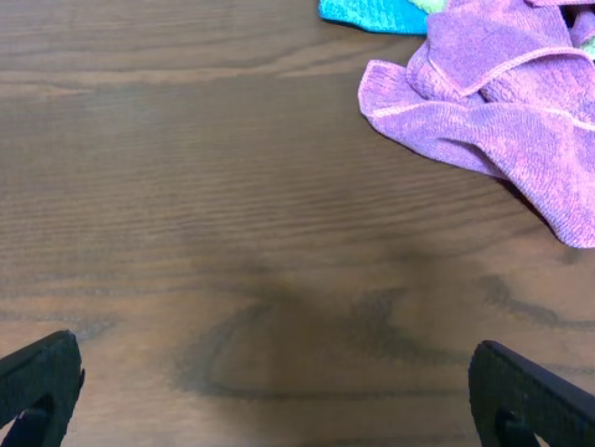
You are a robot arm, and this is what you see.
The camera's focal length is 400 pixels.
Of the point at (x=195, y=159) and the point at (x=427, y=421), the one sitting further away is the point at (x=195, y=159).
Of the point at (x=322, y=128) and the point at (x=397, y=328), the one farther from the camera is the point at (x=322, y=128).
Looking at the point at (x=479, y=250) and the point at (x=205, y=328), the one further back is the point at (x=479, y=250).
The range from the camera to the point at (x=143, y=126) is 27.9 centimetres.
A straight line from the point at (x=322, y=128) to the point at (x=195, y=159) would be 9.2 centimetres long.
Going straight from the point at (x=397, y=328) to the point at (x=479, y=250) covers 7.3 centimetres.
